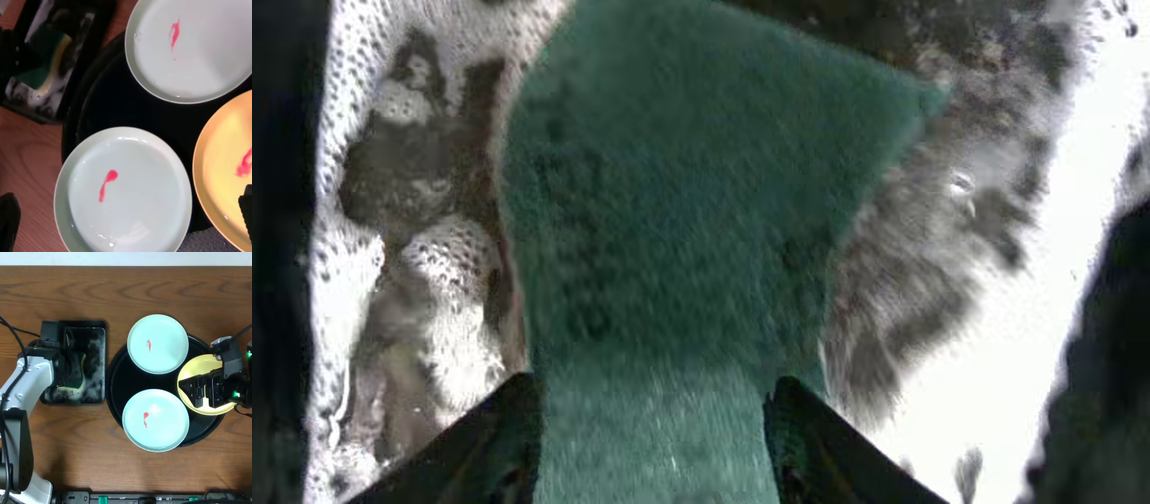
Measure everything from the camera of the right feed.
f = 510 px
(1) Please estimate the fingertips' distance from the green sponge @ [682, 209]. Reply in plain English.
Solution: The separation between the fingertips and the green sponge @ [682, 209] measures 1.5 in.
